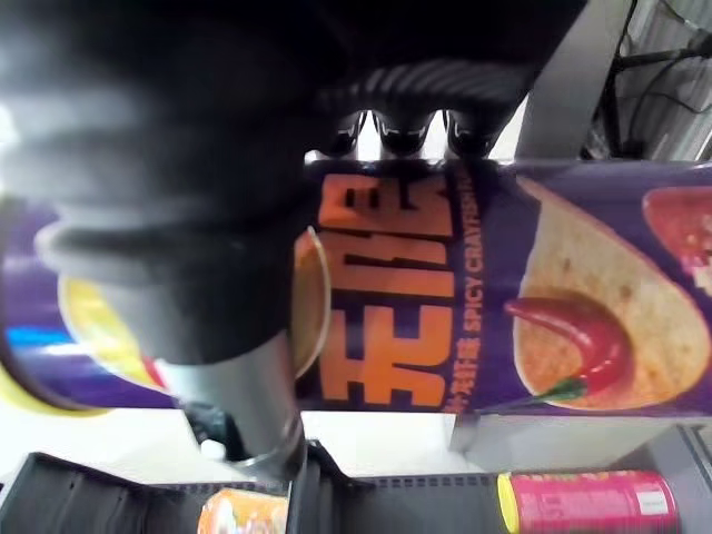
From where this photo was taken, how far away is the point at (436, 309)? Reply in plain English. Approximately 8.0 cm.
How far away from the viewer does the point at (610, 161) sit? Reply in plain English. Approximately 9.2 cm.
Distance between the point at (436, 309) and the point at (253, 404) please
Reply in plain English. Somewhere around 4.6 cm.
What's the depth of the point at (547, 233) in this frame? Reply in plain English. Approximately 8.4 cm.
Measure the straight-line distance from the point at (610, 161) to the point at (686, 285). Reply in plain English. Somewhere around 3.7 cm.
